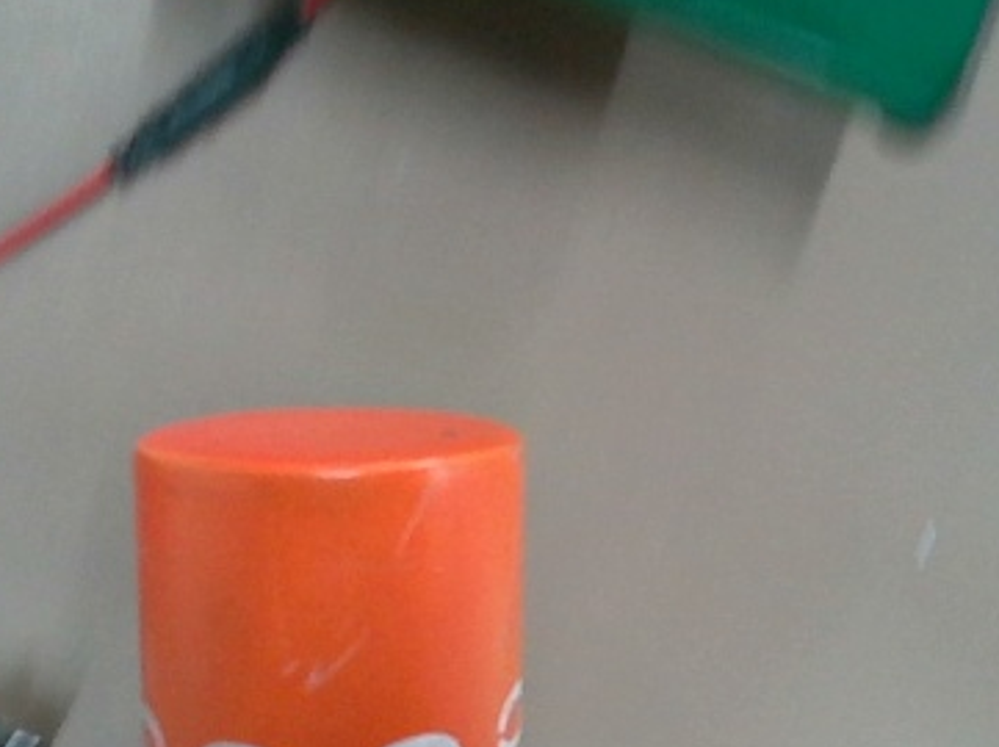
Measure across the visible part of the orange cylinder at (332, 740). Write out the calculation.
True size ≈ 4.2 cm
Endpoints: (145, 740), (518, 740)
Apparent size = 518 - 145 = 373 px
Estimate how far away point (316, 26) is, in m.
0.264
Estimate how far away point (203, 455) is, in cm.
10.8
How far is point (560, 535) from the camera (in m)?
0.309
